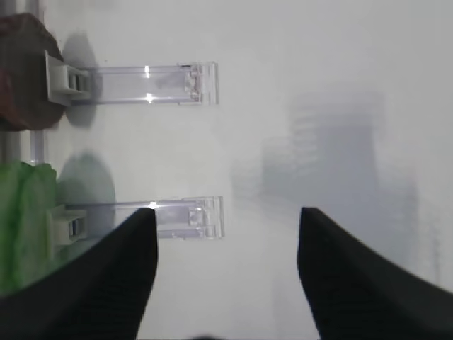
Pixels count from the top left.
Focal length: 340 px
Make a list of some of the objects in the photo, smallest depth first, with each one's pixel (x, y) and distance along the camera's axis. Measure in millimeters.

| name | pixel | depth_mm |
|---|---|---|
| dark brown object | [25, 105] | 256 |
| green object | [27, 192] | 256 |
| clear plastic rail | [193, 83] | 325 |
| clear plastic rail | [197, 217] | 328 |

